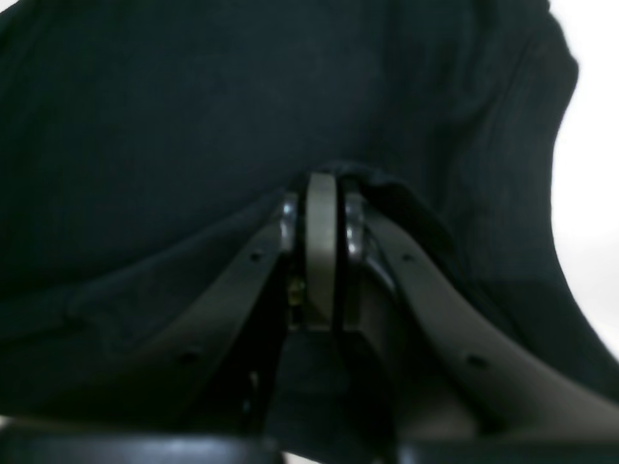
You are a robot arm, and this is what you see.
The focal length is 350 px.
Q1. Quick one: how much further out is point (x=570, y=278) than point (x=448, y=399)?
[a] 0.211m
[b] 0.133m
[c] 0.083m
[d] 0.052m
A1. c

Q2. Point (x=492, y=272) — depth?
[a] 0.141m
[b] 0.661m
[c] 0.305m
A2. a

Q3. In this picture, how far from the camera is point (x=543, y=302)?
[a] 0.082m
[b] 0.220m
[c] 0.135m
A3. c

